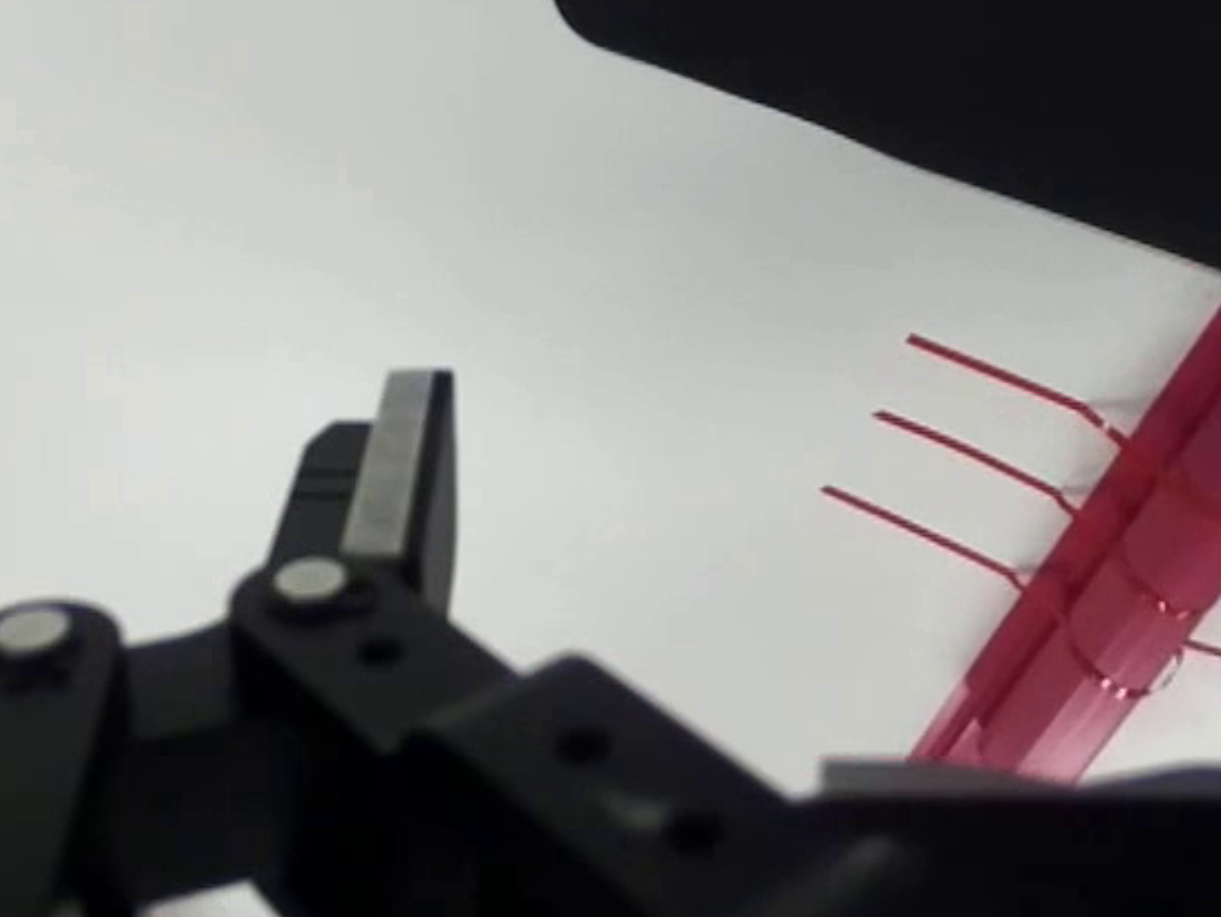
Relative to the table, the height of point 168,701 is 26.3 cm.
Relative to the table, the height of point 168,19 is 0.0 cm.
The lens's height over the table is 34.0 cm.
